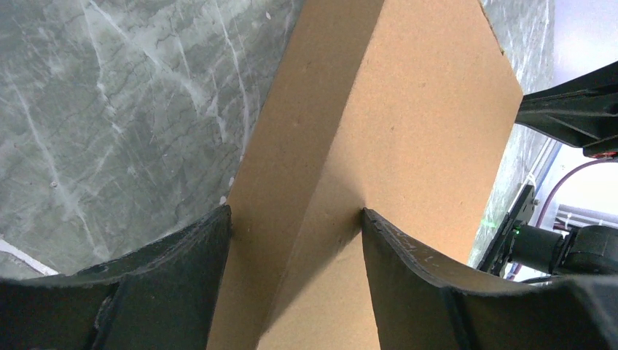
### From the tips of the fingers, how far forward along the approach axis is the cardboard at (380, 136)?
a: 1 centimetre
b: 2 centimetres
b

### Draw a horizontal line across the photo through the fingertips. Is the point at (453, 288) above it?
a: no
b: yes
a

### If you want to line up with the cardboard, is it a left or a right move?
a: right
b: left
a

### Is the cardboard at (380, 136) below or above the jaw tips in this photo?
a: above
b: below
a

